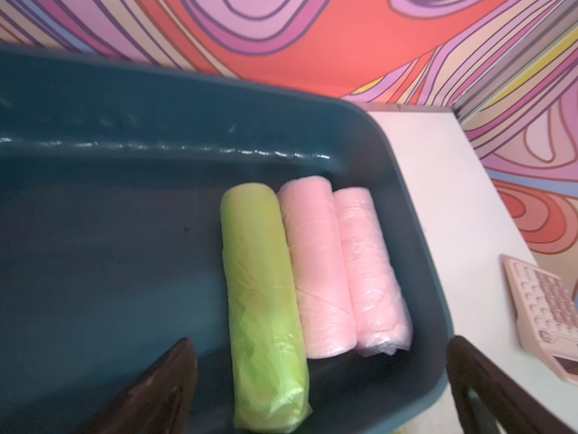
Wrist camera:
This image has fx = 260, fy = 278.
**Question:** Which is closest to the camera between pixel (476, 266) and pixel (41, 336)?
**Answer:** pixel (41, 336)

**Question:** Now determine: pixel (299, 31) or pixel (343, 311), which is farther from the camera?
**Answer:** pixel (299, 31)

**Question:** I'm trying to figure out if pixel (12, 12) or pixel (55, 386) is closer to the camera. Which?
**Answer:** pixel (55, 386)

